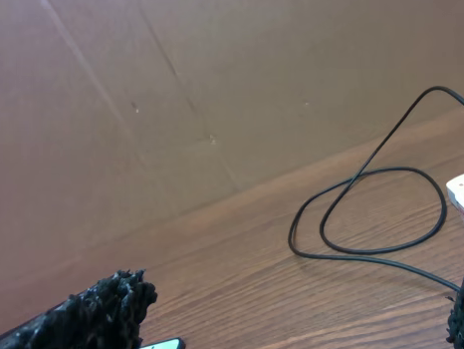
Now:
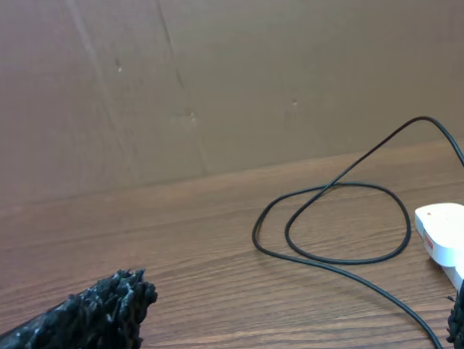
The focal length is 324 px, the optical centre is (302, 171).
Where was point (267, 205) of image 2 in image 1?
[299, 209]
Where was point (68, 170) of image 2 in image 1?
[112, 213]
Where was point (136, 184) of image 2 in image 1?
[175, 214]
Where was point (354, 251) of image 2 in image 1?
[392, 238]
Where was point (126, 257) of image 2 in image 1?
[177, 284]
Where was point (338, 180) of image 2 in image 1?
[363, 170]
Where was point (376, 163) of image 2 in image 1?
[400, 144]
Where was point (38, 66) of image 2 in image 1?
[67, 125]
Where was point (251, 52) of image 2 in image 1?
[252, 64]
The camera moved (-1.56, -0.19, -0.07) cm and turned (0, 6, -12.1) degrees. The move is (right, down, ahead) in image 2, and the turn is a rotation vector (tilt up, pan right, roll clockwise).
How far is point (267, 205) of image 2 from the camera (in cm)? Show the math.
In image 1: (299, 209)
Lens distortion: small
Without the rotation = (299, 209) rotated by (0, -6, 12.1) degrees = (257, 204)
Shift in x = 257 - 267 = -10 px
Pixels from centre = 257 - 302 = -45 px
Depth = (focal length * move right - pixels from centre * move ahead) / shift = (324 * (-1.56) - (-45) * (-0.07)) / (-10) = (-505.44 - 3.15) / (-10) = -508.59 / (-10) = 50.9 cm
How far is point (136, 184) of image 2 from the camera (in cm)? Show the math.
In image 1: (175, 214)
Lens distortion: small
Without the rotation = (175, 214) rotated by (0, -6, 12.1) degrees = (128, 184)
Shift in x = 128 - 136 = -8 px, too small to triangulate
Depth ~ 65.1 cm
